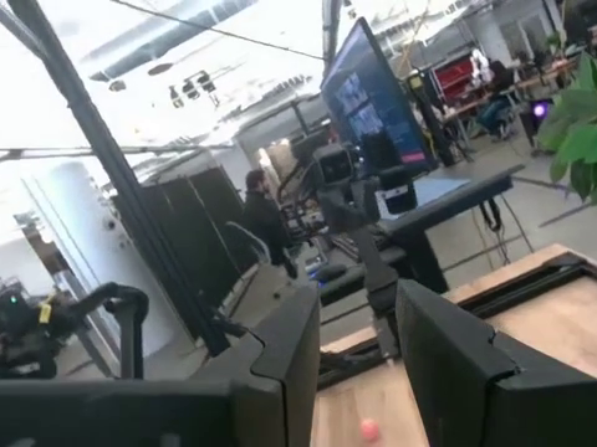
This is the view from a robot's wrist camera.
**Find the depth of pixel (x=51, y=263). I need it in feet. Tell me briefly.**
14.4 ft from the camera.

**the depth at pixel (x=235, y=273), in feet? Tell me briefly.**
About 15.0 ft from the camera.

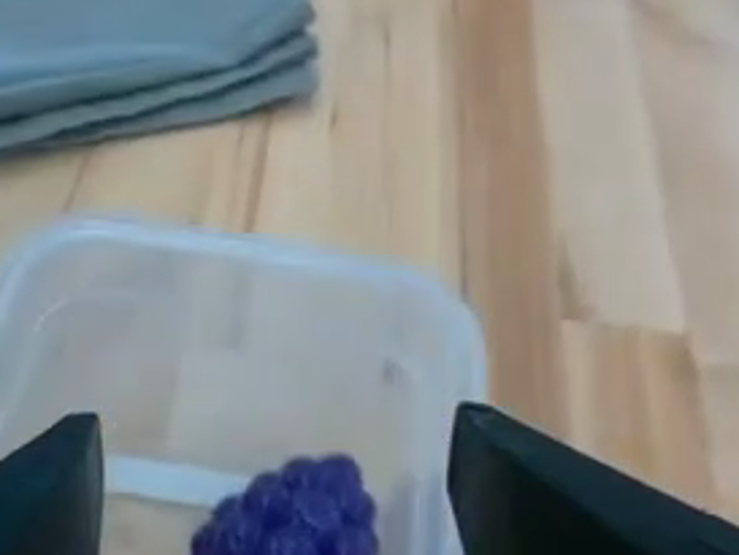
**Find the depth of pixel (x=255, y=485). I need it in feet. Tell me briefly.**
0.7 ft from the camera.

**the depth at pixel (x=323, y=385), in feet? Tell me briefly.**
About 1.0 ft from the camera.

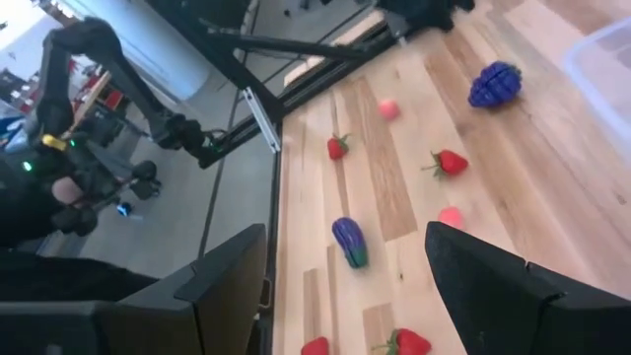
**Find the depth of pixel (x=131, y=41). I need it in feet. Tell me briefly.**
11.7 ft from the camera.

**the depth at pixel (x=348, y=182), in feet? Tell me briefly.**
About 1.6 ft from the camera.

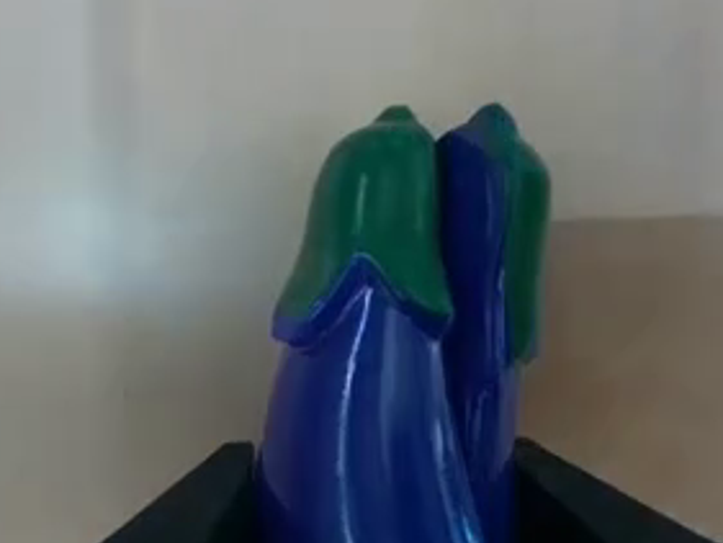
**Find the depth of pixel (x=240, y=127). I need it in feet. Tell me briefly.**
0.4 ft from the camera.

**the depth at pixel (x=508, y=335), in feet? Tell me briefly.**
About 0.3 ft from the camera.

